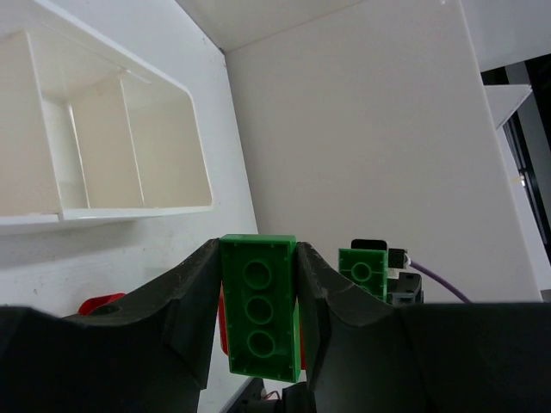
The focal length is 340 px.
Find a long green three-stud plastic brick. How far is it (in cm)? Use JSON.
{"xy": [259, 306], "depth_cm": 14.1}
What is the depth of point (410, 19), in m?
0.748
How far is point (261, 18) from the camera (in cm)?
76.7
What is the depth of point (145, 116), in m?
0.387
